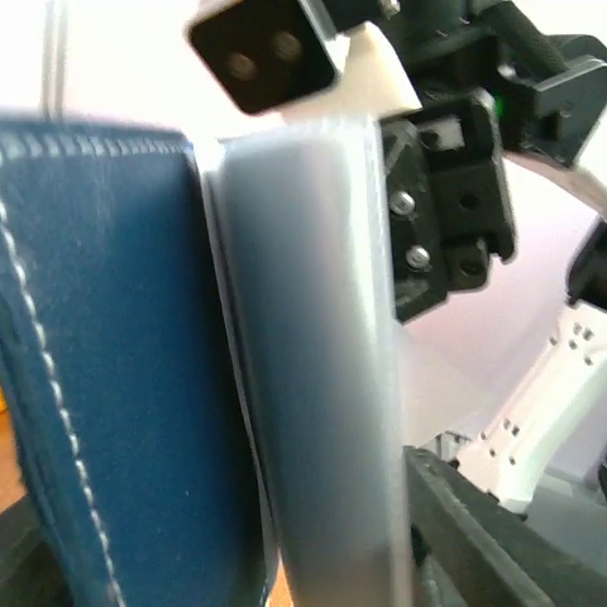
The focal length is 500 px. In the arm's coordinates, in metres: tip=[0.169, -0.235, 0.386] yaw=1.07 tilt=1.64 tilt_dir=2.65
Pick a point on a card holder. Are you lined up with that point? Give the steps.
Card holder: at (96, 381)
Where the gripper would land if it went straight down: (258, 475)
Gap right in the picture ≈ -0.024 m
Gap up in the picture ≈ -0.028 m, after correcting for the viewing angle (in raw pixels, the point is above the landing spot)
Picture right, in the arm's axes = (cos(yaw), sin(yaw)) = (cos(1.07), sin(1.07)) = (0.480, 0.877)
Picture up, in the arm's axes = (-sin(yaw), cos(yaw)) = (-0.877, 0.480)
Move = gap right × picture right + gap up × picture up = -0.024 × (0.480, 0.877) + (-0.028) × (-0.877, 0.480) = (0.013, -0.034) m
New position = tip + move = (0.169, -0.235) + (0.013, -0.034) = (0.182, -0.269) m
Distance to move = √(0.013² + (-0.034)²) = 0.036 m
Lined up (within 0.02 m)? 0.036 ≥ 0.02, so no
